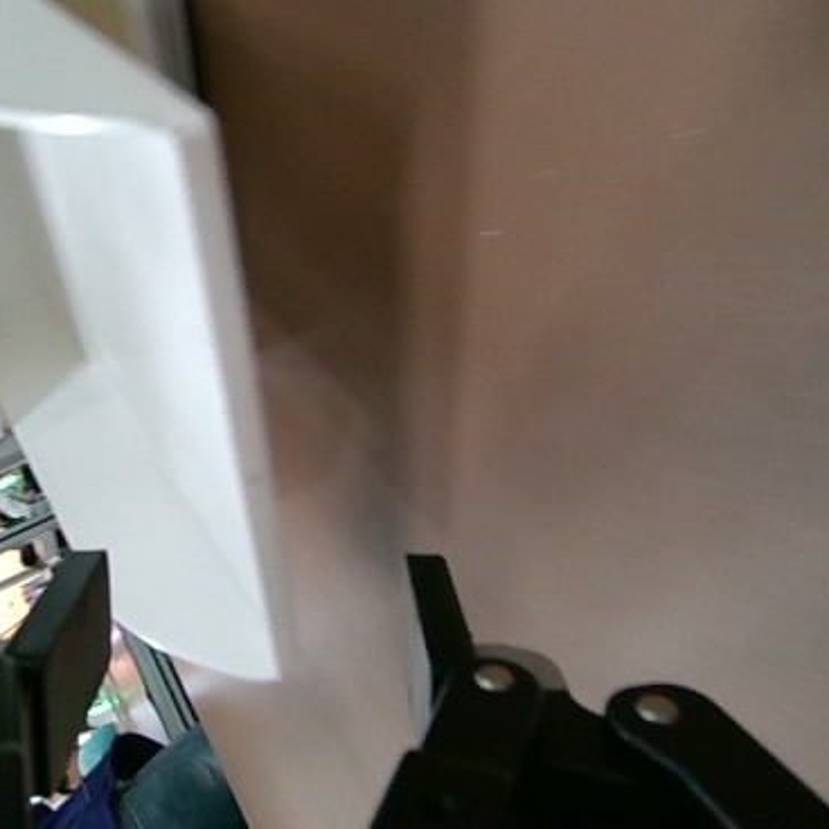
Q: Can you see if the white divider at <57, 170> is left of the fingertips?
Options: No | Yes
A: Yes
Q: How far up or down in the gripper frame must the TCP shift to be aligned with the white divider at <57, 170>?
Options: 0.100 m up | 0.100 m down
A: 0.100 m up
Q: how far forward along the gripper's pointing direction is the white divider at <57, 170> relative to the finger tips
Options: 0.252 m | 0.057 m | 0.532 m | 0.119 m
A: 0.252 m
